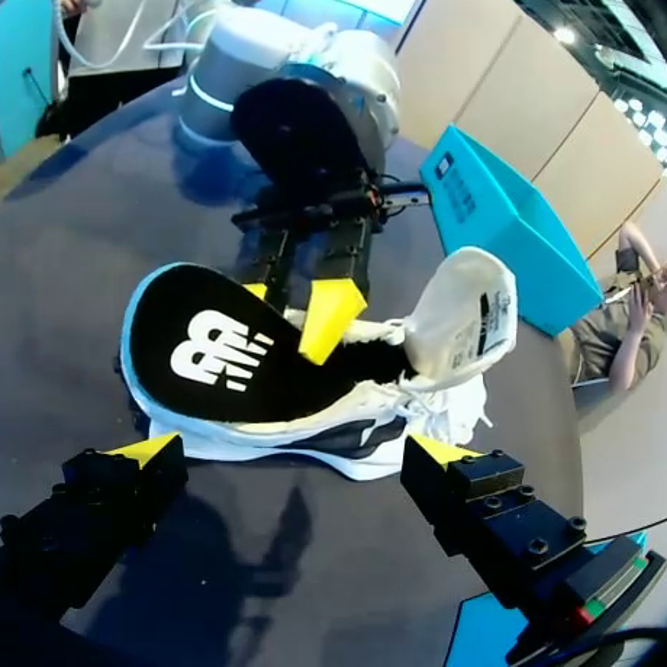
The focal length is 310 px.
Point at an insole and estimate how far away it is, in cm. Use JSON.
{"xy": [213, 354], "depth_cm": 11.8}
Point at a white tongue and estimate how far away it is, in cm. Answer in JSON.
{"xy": [463, 325], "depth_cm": 14.0}
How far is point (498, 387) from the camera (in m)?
0.321
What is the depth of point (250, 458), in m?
0.206
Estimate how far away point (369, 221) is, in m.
0.164
